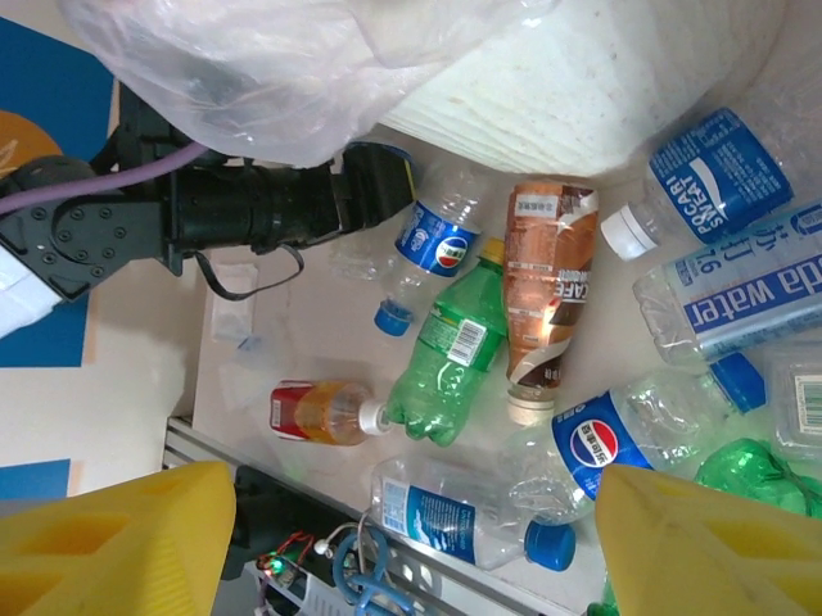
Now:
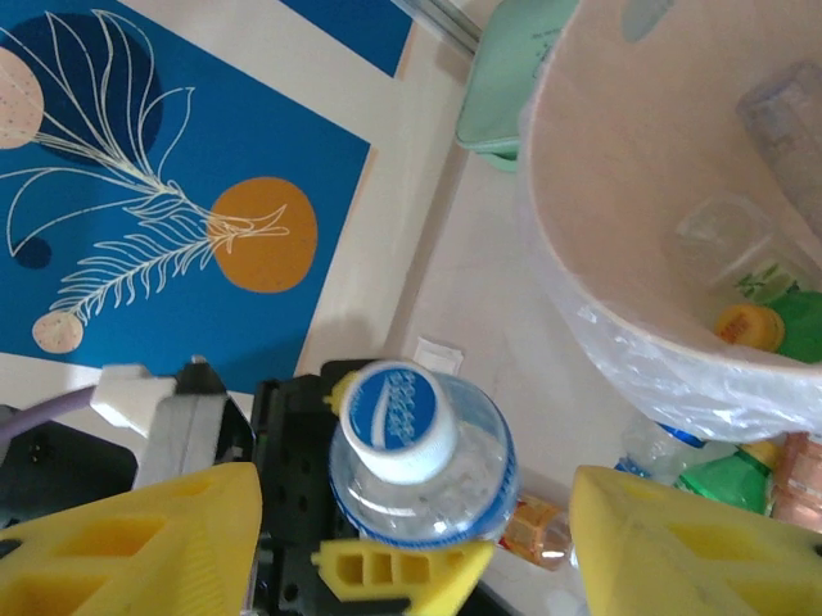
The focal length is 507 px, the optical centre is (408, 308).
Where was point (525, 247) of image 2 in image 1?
out of view
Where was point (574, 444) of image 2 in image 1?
[361, 318]
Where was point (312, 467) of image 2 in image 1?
out of view
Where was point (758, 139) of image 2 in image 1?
out of view
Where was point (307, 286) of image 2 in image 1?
hidden
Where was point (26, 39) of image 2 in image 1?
out of view
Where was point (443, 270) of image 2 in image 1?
hidden
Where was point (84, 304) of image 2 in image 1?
out of view
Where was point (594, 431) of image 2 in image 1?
[374, 298]
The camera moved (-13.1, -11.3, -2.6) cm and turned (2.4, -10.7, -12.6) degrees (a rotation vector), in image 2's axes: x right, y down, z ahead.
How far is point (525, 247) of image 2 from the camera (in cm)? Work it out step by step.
In image 1: out of view, so can't triangulate
Estimated depth: about 26.1 cm
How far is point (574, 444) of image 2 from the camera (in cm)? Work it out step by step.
In image 1: (361, 318)
Lens distortion: small
Without the rotation = (361, 318) rotated by (-2.4, 10.7, 12.6) degrees = (452, 339)
Shift in x = 452 - 574 = -122 px
Pixels from centre = 452 - 408 = 44 px
Depth = (focal length * move right - pixels from centre * move ahead) / shift = (507 * (-13.1) - 44 * (-2.6)) / (-122) = (-6641.7 - (-114.4)) / (-122) = -6527.3 / (-122) = 53.5 cm
